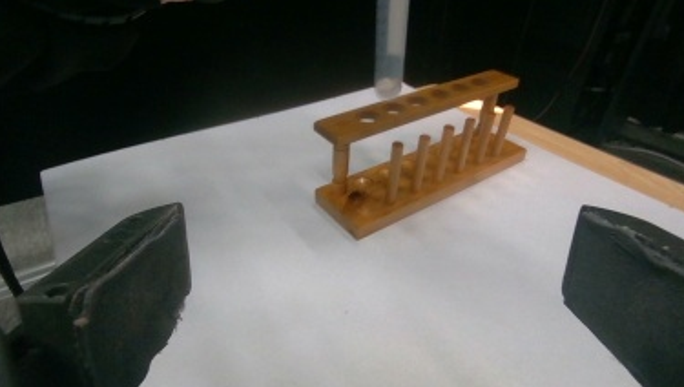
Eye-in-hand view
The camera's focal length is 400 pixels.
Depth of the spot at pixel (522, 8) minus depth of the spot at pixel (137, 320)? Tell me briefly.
Estimated 4.0ft.
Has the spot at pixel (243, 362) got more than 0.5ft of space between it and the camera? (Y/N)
Y
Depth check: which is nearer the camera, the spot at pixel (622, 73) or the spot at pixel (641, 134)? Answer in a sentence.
It's the spot at pixel (622, 73).
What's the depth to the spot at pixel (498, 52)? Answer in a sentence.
That's 4.6ft.
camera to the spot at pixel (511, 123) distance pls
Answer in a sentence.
It's 1.9ft away.
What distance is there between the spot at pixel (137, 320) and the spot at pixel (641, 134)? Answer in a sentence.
It's about 7.5ft.
